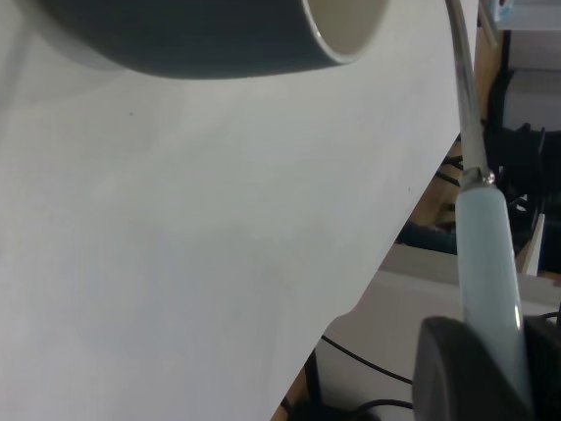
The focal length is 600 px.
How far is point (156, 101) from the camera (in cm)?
24.6
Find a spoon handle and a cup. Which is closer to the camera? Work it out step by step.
Spoon handle: at (487, 267), depth ≈ 11.5 cm
Cup: at (188, 26), depth ≈ 16.2 cm
Depths: 11.5 < 16.2
Closer: spoon handle
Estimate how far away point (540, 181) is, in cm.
338.6
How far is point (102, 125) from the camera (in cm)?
22.2
